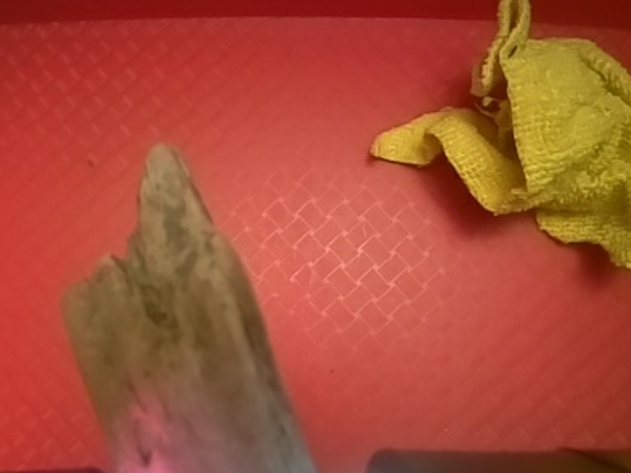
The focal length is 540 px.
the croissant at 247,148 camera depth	croissant not found
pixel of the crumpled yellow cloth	570,140
